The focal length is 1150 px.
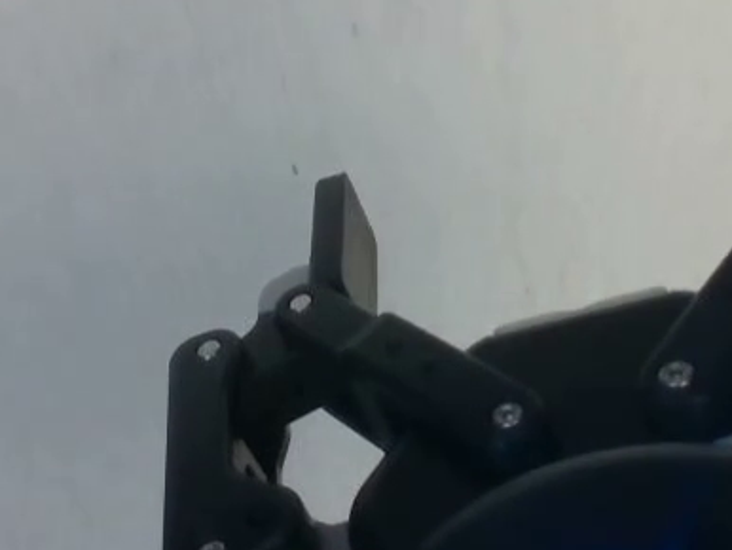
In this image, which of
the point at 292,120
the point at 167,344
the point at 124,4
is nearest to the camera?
the point at 124,4

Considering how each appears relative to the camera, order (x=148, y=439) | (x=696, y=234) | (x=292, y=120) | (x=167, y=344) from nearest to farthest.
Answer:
(x=292, y=120), (x=696, y=234), (x=167, y=344), (x=148, y=439)

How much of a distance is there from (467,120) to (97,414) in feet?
0.792

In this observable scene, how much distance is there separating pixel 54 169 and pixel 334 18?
0.138 meters

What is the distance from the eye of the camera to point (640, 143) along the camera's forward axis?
49.4 cm

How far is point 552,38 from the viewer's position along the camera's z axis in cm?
46.6

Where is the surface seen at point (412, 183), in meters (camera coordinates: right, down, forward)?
(0.020, -0.040, 0.504)

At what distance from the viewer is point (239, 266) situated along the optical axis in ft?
1.738

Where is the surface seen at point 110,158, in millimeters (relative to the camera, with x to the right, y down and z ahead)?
(-108, -49, 496)

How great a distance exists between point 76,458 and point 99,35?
0.774 feet

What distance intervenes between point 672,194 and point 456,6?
133 mm

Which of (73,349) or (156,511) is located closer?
(73,349)

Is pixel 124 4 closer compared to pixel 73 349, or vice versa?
pixel 124 4

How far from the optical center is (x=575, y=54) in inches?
18.52

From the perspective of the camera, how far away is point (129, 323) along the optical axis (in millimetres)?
548

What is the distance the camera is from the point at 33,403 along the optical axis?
1.892 ft

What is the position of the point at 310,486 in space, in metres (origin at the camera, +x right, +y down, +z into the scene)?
(-0.030, 0.113, 0.614)

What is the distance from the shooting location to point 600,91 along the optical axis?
0.480m

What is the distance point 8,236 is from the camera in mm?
519

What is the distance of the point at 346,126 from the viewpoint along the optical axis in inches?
19.22

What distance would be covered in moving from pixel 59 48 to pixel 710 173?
0.913 ft

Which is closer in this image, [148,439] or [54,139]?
[54,139]

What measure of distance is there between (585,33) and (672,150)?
70 millimetres
